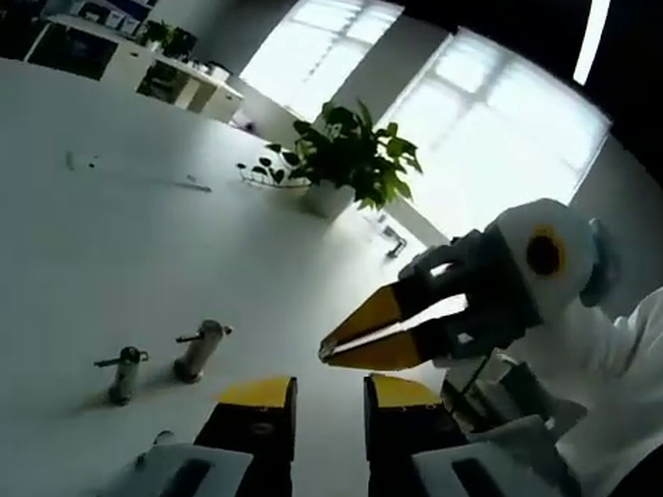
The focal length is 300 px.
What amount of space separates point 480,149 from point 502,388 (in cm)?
191.1

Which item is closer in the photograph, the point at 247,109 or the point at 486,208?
the point at 486,208

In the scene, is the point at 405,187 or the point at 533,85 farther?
the point at 533,85

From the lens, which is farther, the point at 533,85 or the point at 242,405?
the point at 533,85

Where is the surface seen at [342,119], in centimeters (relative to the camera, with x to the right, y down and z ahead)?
(3.3, -38.0, 83.1)

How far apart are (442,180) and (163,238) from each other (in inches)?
96.94

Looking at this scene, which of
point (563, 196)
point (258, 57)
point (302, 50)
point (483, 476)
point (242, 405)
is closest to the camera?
point (483, 476)

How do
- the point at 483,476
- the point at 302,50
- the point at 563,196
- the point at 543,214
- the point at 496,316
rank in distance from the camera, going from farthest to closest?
the point at 302,50 → the point at 563,196 → the point at 496,316 → the point at 543,214 → the point at 483,476

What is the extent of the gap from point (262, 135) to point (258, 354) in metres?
3.521

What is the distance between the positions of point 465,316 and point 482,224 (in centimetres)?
242.7

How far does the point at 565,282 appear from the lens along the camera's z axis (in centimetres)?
13.1

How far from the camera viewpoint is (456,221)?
2.386 meters

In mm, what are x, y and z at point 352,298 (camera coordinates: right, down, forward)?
(41, 97, 585)

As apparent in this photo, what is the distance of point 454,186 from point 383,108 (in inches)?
38.73

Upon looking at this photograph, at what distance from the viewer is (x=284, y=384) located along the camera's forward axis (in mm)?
104

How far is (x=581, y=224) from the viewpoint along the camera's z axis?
13.2 cm

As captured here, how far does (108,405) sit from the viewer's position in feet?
0.499

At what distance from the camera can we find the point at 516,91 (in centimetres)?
204.9

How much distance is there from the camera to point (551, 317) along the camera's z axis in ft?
0.471

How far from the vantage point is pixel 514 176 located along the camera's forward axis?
2.127 meters

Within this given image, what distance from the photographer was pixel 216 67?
3046 millimetres

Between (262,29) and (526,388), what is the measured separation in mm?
5213

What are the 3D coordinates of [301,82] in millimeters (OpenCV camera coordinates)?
(-355, -1979, 3196)
